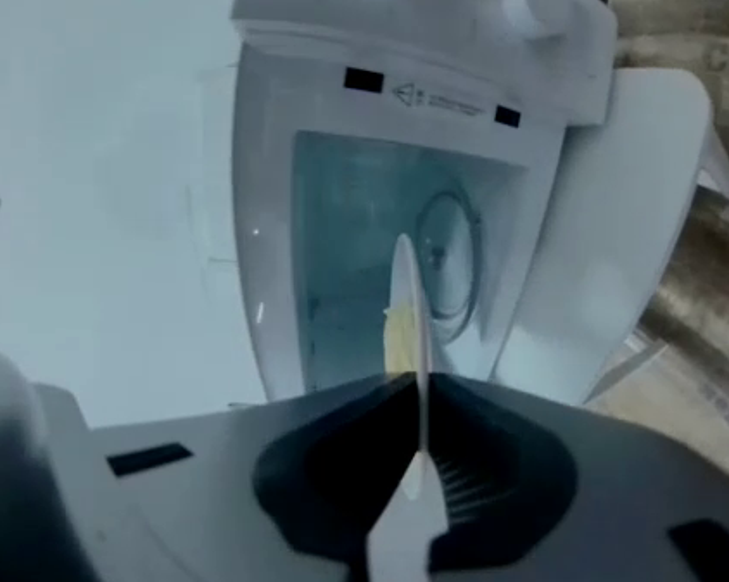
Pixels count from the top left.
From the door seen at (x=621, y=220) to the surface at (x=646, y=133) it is 6 centimetres.
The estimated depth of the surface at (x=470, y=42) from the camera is 9 centimetres.
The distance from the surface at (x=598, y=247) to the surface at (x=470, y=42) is 17 centimetres.
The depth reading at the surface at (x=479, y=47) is 9 centimetres.
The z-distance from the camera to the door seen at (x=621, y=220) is 12 centimetres.
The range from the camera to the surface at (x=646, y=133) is 9 centimetres.
